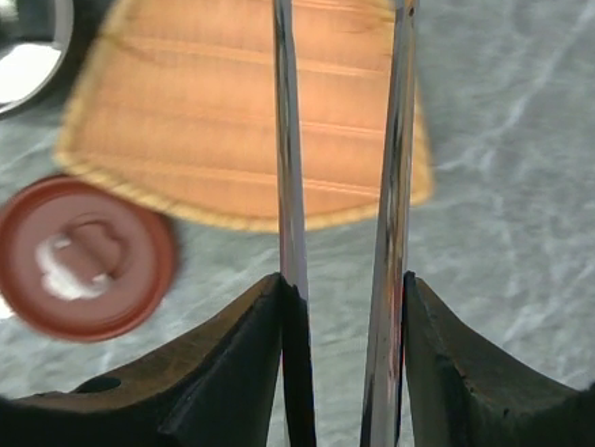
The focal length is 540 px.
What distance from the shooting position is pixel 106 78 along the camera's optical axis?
0.332 meters

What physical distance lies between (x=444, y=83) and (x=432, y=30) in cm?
3.8

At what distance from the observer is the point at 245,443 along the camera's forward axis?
0.344 feet

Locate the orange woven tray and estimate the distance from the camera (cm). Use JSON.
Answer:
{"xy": [203, 102], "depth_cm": 35.8}

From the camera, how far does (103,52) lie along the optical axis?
0.324 m

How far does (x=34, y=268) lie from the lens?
14.38 inches

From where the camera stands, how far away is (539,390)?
0.224 feet

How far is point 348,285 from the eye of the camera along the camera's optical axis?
1.312 feet

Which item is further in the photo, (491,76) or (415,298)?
(491,76)

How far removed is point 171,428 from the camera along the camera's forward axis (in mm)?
67

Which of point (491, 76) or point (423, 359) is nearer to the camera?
point (423, 359)

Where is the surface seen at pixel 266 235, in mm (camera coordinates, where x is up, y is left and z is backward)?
(-9, 21, -388)

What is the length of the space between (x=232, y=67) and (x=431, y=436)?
311mm

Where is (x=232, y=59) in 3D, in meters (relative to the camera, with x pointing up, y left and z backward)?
(0.107, 0.041, -0.355)

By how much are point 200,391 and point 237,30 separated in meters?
0.310

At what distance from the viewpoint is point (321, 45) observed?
1.156 feet

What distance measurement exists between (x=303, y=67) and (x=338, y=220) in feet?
0.346
